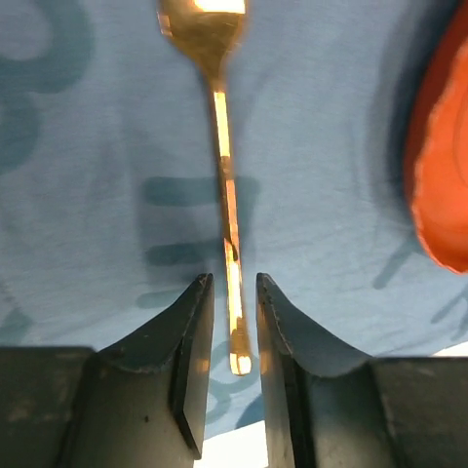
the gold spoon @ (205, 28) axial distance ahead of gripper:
0.024 metres
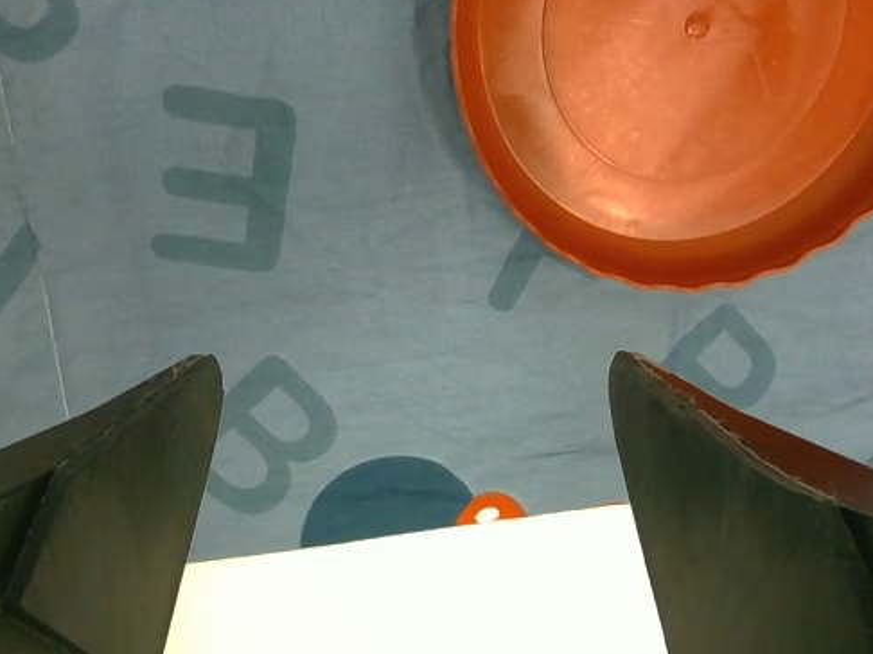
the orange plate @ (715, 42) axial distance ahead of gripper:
0.133 metres
